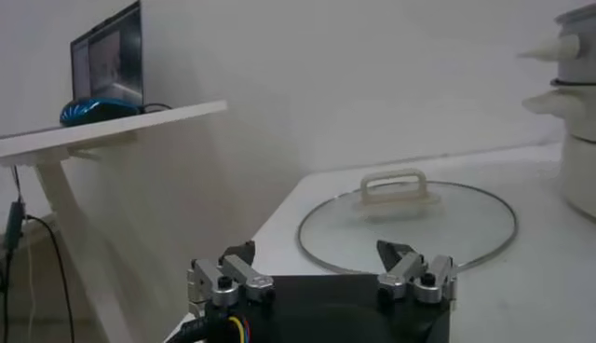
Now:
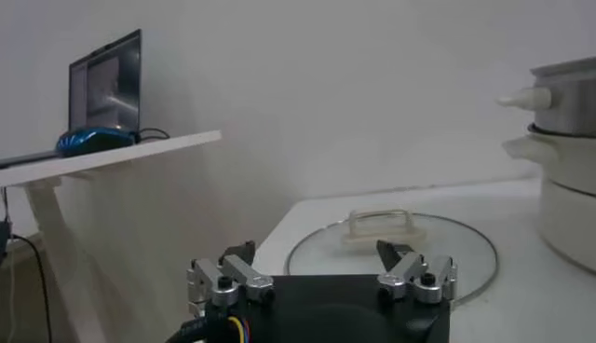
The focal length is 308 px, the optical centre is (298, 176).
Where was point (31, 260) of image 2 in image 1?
[46, 241]
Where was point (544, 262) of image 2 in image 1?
[565, 222]
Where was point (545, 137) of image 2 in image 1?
[570, 89]
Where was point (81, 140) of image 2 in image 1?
[85, 110]
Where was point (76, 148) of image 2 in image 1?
[80, 118]
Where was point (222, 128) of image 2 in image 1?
[227, 98]
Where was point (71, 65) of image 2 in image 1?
[72, 43]
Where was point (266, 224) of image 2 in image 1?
[275, 199]
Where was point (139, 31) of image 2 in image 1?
[138, 2]
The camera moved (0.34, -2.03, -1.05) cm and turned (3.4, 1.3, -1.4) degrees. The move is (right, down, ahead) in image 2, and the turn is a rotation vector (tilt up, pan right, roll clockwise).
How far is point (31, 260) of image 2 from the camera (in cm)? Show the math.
In image 1: (46, 241)
Lens distortion: small
With the camera's turn undone = (46, 241) rotated by (-3.4, -1.3, 1.4) degrees = (29, 255)
Disparity in y = 255 − 260 = -5 px, too small to triangulate
Estimated depth ≈ 98.0 cm
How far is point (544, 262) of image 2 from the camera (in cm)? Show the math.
In image 1: (565, 222)
Lens distortion: small
With the camera's turn undone = (565, 222) rotated by (-3.4, -1.3, 1.4) degrees = (554, 246)
Disparity in y = 246 − 262 = -16 px
Pixels from centre = 246 − 176 = 70 px
Depth = (focal length × move down − pixels from centre × move ahead) ÷ disparity = (308 × (-2.03) − 70 × (-1.05)) ÷ (-16) = (-625.24 − (-73.5)) ÷ (-16) = -551.74 ÷ (-16) = 34.5 cm
